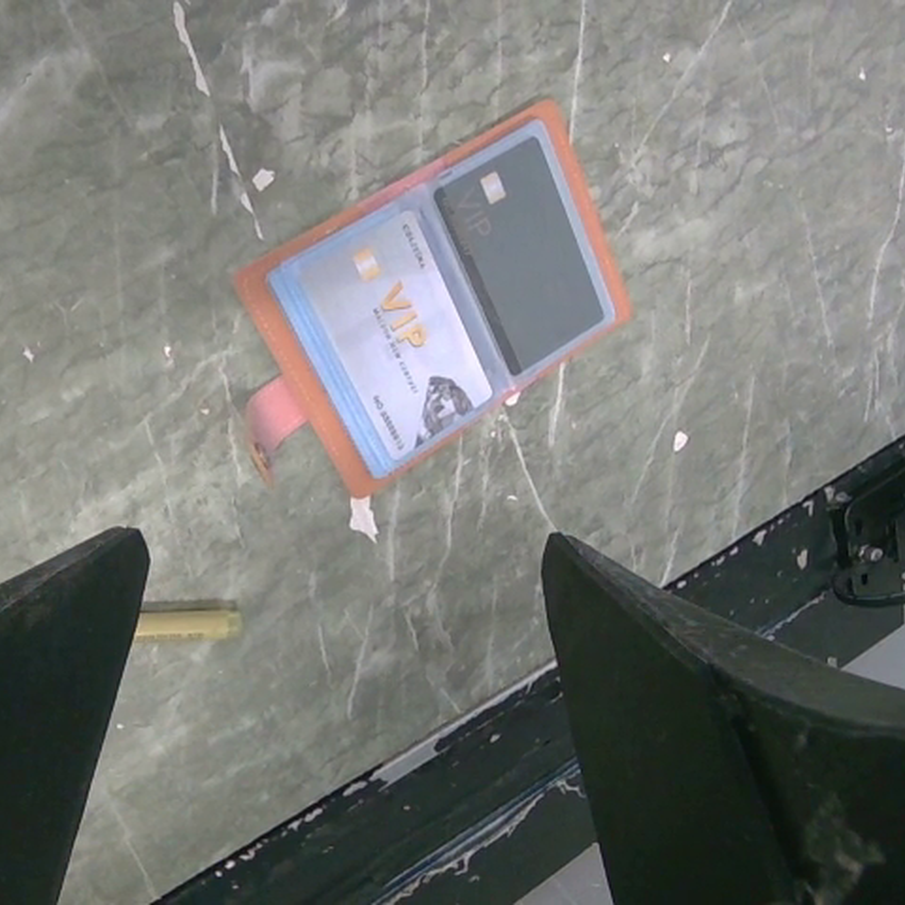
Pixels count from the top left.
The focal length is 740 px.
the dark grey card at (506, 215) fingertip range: 20.6 cm
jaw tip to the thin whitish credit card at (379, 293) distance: 16.3 cm
